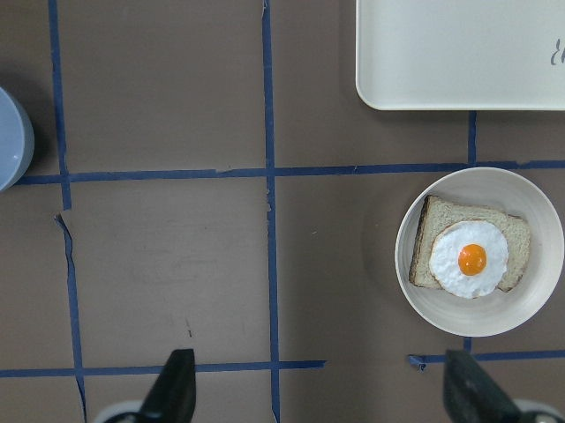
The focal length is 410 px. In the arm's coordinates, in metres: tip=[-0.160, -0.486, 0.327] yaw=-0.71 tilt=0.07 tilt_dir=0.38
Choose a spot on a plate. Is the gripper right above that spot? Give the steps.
Plate: pixel (481, 319)
Going straight down, the gripper lands at: (288, 246)
Gap right in the picture: about 0.231 m
Gap up in the picture: about -0.092 m
Picture right, in the arm's axes = (cos(yaw), sin(yaw)) = (cos(-0.71), sin(-0.71)) = (0.758, -0.652)
Picture up, in the arm's axes = (-sin(yaw), cos(yaw)) = (0.652, 0.758)
Move = gap right * picture right + gap up * picture up = 0.231 * (0.758, -0.652) + (-0.092) * (0.652, 0.758) = (0.115, -0.220) m
New position = tip + move = (-0.160, -0.486) + (0.115, -0.220) = (-0.045, -0.706) m
Distance to move = sqrt(0.115^2 + (-0.220)^2) = 0.248 m
Lined up (within 0.02 m)? 0.248 >= 0.02, so no
